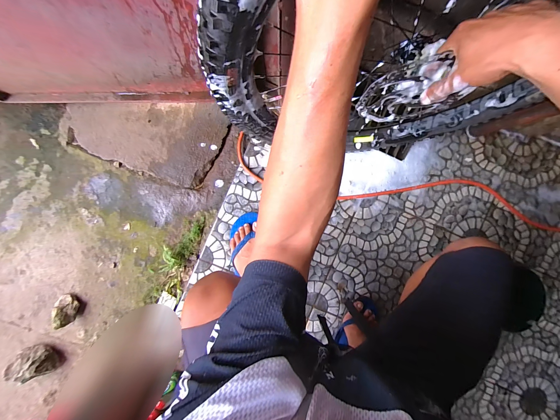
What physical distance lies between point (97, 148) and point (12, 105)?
0.26 meters

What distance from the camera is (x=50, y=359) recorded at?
73.3 centimetres

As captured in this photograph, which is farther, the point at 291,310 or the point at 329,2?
the point at 291,310

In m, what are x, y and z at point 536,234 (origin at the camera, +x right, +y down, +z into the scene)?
(0.831, 0.079, 0.773)

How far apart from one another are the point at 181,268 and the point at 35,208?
1.640 ft

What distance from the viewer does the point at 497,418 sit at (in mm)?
776

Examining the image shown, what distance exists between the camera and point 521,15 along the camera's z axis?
244mm

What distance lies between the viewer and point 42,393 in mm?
771

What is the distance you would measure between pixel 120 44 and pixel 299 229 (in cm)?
54.0

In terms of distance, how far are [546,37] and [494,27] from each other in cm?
5.2

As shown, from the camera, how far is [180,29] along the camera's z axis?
0.44 m

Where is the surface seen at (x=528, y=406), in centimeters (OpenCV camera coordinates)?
(80.6, 63.9, 77.4)

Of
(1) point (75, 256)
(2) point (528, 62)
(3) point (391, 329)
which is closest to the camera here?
(2) point (528, 62)

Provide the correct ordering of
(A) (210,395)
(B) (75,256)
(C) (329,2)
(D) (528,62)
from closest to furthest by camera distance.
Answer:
(C) (329,2) < (A) (210,395) < (D) (528,62) < (B) (75,256)

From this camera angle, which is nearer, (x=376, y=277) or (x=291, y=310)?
(x=291, y=310)

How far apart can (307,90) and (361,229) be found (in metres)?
0.65

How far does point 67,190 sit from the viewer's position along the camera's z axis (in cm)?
75.1

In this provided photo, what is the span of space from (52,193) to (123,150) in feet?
0.87

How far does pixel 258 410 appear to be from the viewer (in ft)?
0.67

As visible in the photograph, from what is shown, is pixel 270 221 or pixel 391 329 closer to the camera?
pixel 270 221

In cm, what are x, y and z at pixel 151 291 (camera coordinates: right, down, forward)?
(-41.4, 26.5, 77.1)

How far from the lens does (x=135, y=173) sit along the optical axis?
0.75 metres

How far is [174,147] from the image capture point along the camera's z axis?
0.76 m
